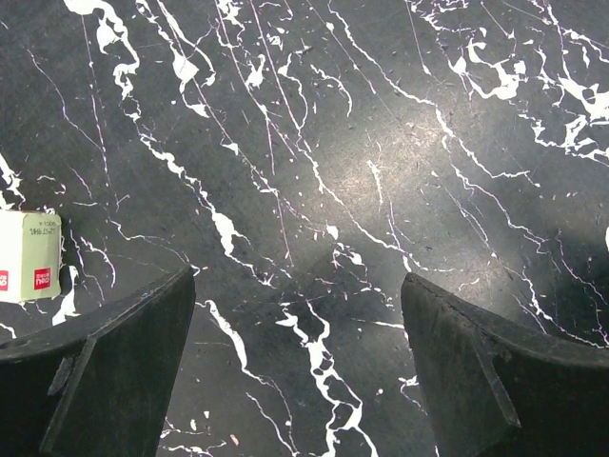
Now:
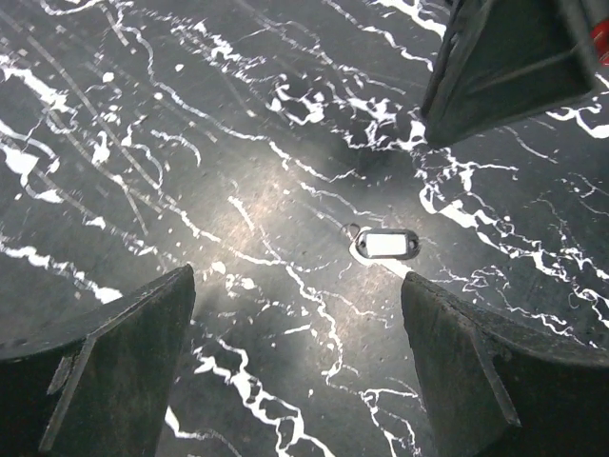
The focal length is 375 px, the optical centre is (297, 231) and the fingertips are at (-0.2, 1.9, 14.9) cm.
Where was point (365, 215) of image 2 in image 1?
[520, 231]
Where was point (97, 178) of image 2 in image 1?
[245, 102]
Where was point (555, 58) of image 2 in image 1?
out of view
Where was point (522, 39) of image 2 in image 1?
out of view
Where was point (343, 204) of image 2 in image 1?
[498, 208]
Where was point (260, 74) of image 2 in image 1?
[454, 23]
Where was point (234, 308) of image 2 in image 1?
[333, 279]
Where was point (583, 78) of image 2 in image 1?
out of view
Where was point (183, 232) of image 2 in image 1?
[308, 183]
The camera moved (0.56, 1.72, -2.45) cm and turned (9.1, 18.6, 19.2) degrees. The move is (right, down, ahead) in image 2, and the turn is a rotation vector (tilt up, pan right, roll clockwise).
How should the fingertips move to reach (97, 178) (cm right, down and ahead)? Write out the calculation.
Match in image 1: (245, 102)
Lens distortion: small
Corrected for the turn = (245, 102) rotated by (-9.1, -18.6, -19.2) degrees = (82, 201)
Parallax in y = 201 - 178 = 23 px
Pixels from centre = 201 - 231 = -30 px
Depth = (focal length · move down - pixels from centre · move ahead) / parallax = (375 · 1.72 - (-30) · (-2.45)) / 23 = (645 - 73.5) / 23 = 571.5 / 23 = 24.8 cm
Right of the camera = (x - centre x) · depth / focal length = (97 - 297) · 24.8 / 375 = -13.2 cm
Down from the camera = (y - centre y) · depth / focal length = (178 - 231) · 24.8 / 375 = -3.5 cm
From the fingertips = (right, down, depth) - fingertips = (-13.2, -3.5, 24.8) - (-0.2, 1.9, 14.9) = (-13.0, -5.4, 9.9) cm
Between the fingers? no
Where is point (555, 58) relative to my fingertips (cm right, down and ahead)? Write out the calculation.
Match in image 1: out of view, so can't triangulate
Depth ≈ 16.1 cm
Right of the camera ≈ 11.3 cm
Down from the camera ≈ -7.5 cm
From the fingertips = (right, down, depth) - fingertips = (11.3, -7.5, 16.1) - (-0.2, 1.9, 14.9) = (11.5, -9.4, 1.2) cm
Between the fingers? no
